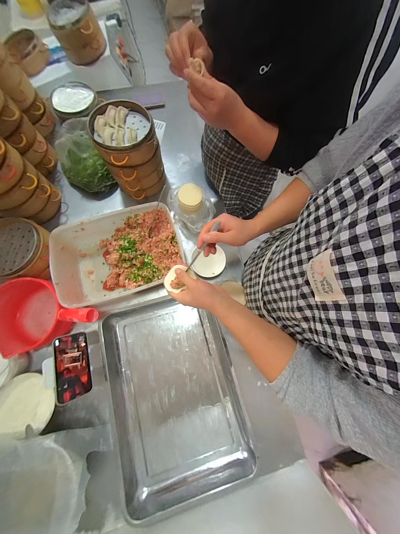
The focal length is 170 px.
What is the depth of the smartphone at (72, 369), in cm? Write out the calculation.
Opposite edges: (69, 334), (74, 400)
Physical size parallel to the image plane: about 16.6 cm
Size in the image = sqrt((74 - 69)^2 + (400 - 334)^2) = 66 px
Depth = focal length * physical size / size in the image = 170 * 16.6 / 66 = 42.8 cm
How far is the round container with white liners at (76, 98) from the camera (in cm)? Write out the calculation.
Opposite edges: (50, 100), (97, 100)
Physical size parallel to the image plane: about 18.6 cm
Size in the image = 97 - 50 = 47 px
Depth = focal length * physical size / size in the image = 170 * 18.6 / 47 = 67.3 cm
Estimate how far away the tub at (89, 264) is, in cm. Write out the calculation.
Opposite edges: (50, 273), (181, 237)
Physical size parallel to the image plane: about 43.6 cm
Size in the image = sqrt((181 - 50)^2 + (273 - 237)^2) = 136 px
Depth = focal length * physical size / size in the image = 170 * 43.6 / 136 = 54.5 cm
